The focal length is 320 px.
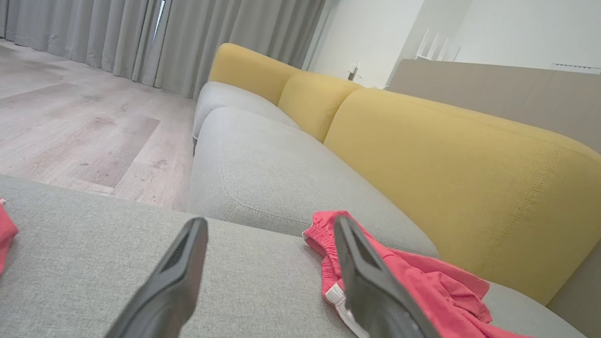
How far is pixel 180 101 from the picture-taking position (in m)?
3.060

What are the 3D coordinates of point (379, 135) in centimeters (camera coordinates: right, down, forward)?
(29.7, -12.5, 128.2)

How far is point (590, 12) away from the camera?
131.7cm

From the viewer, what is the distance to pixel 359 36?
2495 mm

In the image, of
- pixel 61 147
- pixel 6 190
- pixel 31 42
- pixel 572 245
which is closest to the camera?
pixel 6 190

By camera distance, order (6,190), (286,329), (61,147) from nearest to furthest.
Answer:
(286,329) → (6,190) → (61,147)

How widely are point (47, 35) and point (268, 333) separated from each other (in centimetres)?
382.1

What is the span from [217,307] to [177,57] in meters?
3.510

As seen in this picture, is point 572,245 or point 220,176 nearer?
point 220,176

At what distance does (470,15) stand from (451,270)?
6.208 ft

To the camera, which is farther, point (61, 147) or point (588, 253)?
point (61, 147)

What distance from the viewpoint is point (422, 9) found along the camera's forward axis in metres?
1.865

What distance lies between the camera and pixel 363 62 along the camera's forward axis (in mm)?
2308

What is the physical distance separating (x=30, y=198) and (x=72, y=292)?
0.158m

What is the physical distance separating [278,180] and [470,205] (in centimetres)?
47.2

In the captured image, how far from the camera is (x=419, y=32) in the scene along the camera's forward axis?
1.901 metres

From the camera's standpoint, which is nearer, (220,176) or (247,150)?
(220,176)

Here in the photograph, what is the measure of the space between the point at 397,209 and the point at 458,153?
214 mm

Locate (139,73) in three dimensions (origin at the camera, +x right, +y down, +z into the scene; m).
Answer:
(-1.633, -0.971, 3.231)

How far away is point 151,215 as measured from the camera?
356 millimetres

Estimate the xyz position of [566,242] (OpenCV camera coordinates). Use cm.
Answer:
(60.3, 16.8, 76.2)

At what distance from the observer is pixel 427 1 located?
1.858m

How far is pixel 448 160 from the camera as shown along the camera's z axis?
3.036ft
